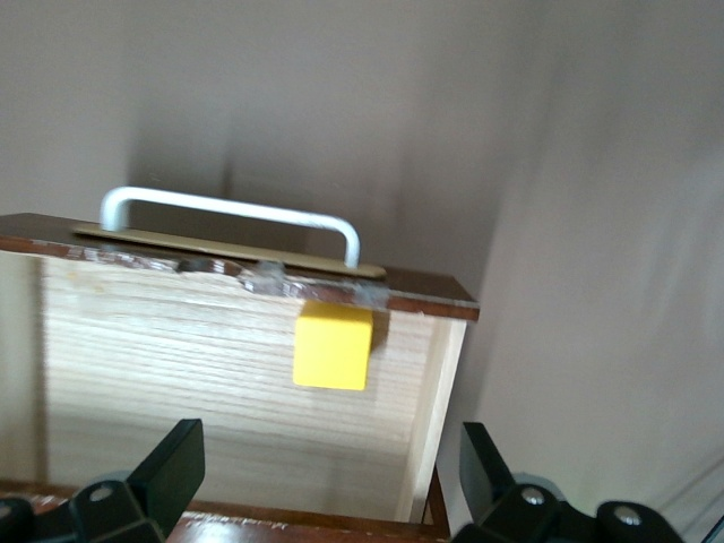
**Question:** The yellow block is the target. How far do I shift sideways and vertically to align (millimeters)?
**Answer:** 9 to the left / 5 up

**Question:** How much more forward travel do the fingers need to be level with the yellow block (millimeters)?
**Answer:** 120

